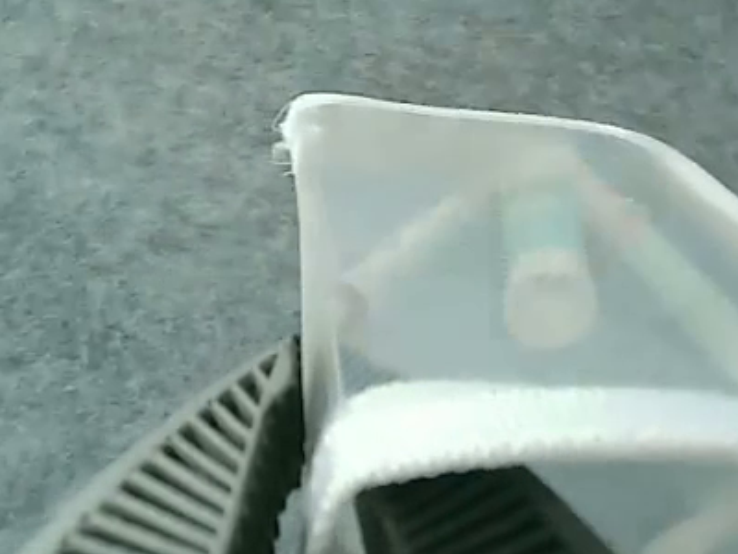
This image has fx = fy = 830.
[request] Along the viewing direction, how far away is the spot at (107,6)?
[reply] Roughly 330 mm.
[request] Compare the spot at (488,464) with the spot at (26,32): which one is closer to the camera?
[reply] The spot at (488,464).
[request] Tell me if the spot at (72,420) is nearer to the camera than 520 mm. Yes or no?
[reply] Yes.
[request] Depth reading at the spot at (91,268)?
[reply] Roughly 276 mm.
[request] How far off is the spot at (26,32) from the spot at (488,464)?
[reply] Roughly 292 mm.
[request] Depth of the spot at (130,69) from the viewer?
[reply] Roughly 315 mm.
[request] How much is the distance from the spot at (72,420) to the spot at (130,69)?
[reply] Roughly 136 mm.
[request] Estimate how far from the lens the spot at (205,303) is.
[reply] Roughly 271 mm.
